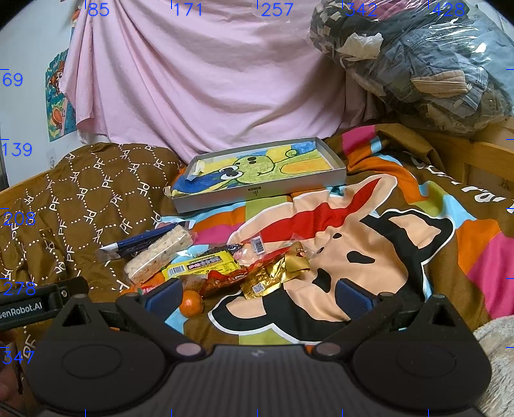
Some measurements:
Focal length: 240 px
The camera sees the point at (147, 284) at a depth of 35 cm.
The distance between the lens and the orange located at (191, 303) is 27 cm.
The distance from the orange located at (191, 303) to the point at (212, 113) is 56 cm.
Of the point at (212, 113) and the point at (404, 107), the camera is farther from the point at (212, 113).
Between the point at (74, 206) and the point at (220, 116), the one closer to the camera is the point at (74, 206).
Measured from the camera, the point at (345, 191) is 44 cm away.
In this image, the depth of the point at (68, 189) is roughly 43 cm.
